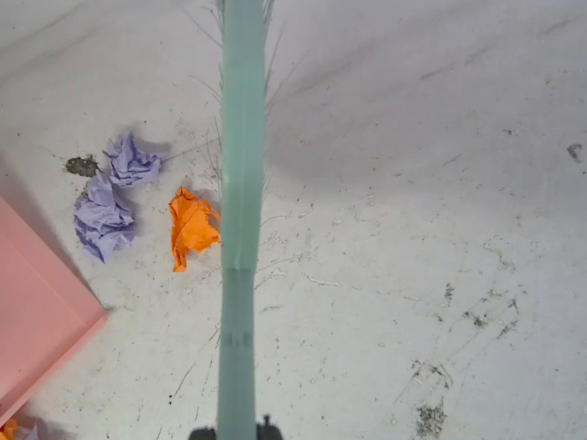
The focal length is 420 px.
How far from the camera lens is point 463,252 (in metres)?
0.264

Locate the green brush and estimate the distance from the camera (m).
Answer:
(241, 108), 0.095 m

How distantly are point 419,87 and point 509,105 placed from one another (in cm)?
5.3

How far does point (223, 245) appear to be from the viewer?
96 millimetres

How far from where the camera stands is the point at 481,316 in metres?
0.259

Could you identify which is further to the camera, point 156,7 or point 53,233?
point 156,7

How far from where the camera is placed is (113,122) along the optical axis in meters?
0.271

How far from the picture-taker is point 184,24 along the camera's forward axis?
0.282 meters

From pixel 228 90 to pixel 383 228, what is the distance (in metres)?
0.186

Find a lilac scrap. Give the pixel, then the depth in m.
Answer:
(103, 218), 0.262 m

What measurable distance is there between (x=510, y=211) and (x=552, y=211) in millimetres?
23

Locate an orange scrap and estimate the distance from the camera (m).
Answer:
[190, 227], 0.254 m

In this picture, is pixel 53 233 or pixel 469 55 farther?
pixel 469 55

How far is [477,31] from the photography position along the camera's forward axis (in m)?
0.283

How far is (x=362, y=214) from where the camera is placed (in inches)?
10.47

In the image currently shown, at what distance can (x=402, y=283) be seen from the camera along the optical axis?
0.261 meters

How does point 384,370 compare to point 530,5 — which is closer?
point 384,370

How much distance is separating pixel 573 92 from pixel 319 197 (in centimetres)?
16.2

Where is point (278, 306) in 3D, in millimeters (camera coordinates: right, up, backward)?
(-11, -49, -257)

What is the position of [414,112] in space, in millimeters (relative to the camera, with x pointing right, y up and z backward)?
(73, 64, -275)
